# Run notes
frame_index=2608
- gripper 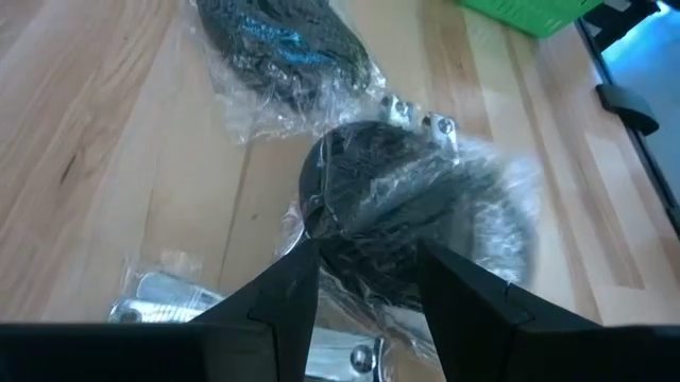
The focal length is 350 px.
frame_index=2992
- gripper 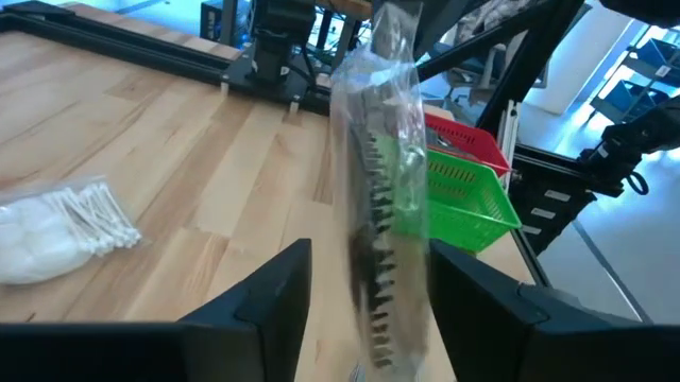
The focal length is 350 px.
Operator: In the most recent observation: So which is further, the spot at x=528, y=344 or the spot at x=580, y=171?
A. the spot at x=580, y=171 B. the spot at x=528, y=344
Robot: A
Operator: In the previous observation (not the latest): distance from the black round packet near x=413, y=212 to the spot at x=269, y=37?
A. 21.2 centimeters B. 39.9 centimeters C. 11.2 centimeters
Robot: C
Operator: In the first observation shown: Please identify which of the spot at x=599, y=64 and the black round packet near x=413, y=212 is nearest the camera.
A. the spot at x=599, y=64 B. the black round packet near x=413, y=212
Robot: B
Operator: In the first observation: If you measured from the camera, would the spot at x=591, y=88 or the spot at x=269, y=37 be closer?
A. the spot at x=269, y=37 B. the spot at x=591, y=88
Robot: A
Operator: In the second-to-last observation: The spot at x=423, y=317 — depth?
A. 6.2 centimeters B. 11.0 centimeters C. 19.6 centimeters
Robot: B
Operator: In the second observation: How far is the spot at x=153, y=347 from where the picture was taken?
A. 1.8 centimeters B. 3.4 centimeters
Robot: B
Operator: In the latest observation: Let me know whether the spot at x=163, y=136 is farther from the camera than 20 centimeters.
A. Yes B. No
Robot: A
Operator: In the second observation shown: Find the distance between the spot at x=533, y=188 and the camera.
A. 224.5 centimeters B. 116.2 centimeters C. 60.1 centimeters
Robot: C
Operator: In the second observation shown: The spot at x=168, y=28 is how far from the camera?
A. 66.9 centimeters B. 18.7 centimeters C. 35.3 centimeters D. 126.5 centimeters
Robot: A
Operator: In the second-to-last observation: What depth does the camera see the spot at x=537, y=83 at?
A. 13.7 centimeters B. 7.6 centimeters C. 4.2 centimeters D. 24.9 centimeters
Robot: D
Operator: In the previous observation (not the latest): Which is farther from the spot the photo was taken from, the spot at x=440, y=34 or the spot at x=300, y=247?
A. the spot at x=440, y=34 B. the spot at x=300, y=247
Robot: A
